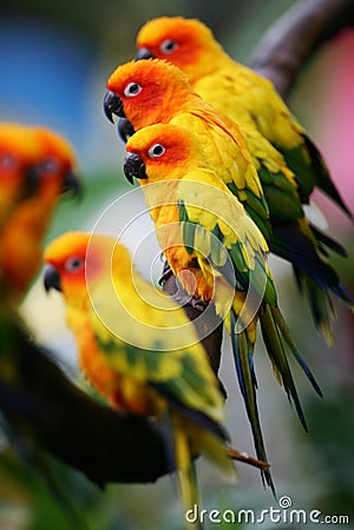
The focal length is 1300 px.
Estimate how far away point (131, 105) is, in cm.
92.9
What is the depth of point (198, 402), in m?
0.87
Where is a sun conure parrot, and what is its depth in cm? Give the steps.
Pixel: (212, 251)
Opposite edges: (152, 127), (305, 424)
Size in the image = sqrt((305 - 152)^2 + (424 - 127)^2) = 334 px
True size: about 23.0 cm
Depth = focal length * true size / size in the image = 1300 * 23.0 / 334 = 89.5 cm
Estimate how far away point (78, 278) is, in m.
0.91
